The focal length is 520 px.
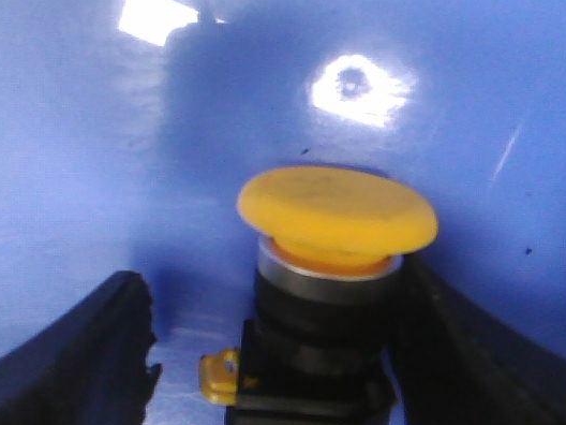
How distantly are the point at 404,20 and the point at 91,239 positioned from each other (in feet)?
0.293

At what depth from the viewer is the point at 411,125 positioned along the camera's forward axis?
12.1cm

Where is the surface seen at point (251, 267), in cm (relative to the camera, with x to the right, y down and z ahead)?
(-0.8, 1.4, 13.0)

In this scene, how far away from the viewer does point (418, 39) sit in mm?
116

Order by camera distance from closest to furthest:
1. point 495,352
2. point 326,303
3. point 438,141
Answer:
point 495,352 → point 326,303 → point 438,141

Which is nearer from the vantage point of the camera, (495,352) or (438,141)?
(495,352)

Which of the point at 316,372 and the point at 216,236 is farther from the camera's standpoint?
the point at 216,236

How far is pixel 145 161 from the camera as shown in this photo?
123 millimetres

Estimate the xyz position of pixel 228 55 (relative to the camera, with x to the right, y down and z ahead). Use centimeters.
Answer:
(-1.2, -3.5, 11.6)

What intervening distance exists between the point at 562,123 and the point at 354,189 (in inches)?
2.01

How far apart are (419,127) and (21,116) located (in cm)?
9.2

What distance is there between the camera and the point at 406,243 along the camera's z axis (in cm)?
10.4

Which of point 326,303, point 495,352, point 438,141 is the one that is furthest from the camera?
point 438,141

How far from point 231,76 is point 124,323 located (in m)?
0.058

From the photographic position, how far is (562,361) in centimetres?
7.9

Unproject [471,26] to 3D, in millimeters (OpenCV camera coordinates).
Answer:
(41, -41, 115)

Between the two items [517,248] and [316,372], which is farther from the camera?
[517,248]

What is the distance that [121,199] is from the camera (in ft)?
0.411

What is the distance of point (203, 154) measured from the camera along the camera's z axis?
0.402 ft

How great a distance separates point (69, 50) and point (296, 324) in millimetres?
78

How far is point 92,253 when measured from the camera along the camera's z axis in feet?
0.424

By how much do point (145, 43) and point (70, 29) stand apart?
0.017 meters

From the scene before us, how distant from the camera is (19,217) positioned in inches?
4.98
